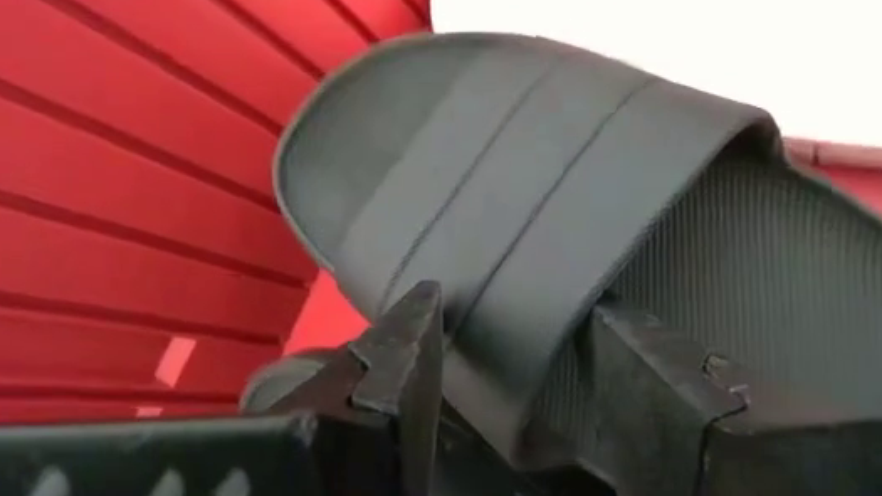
The approach-axis offset between the TCP and the black slide near (540, 185) is 1.0 cm.
Measured sideways from the fingers, the position of the black slide near (540, 185) is 0.6 cm right.
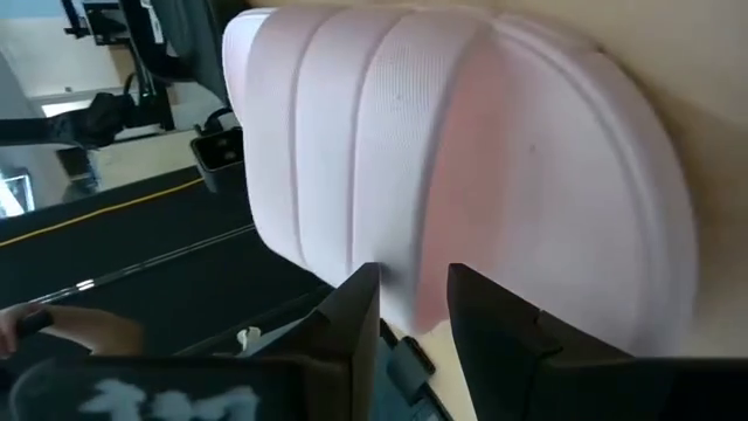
Measured sideways from the fingers, the position of the ribbed strap near (402, 281) is 0.3 cm left.
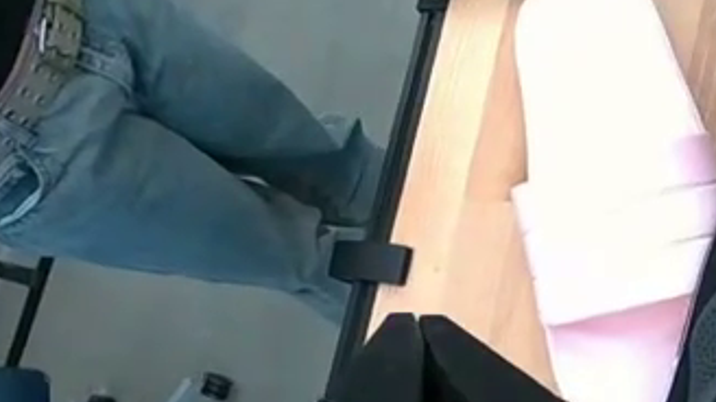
Measured sideways from the fingers, the position of the pink slide near (603, 171) is 11.2 cm right.
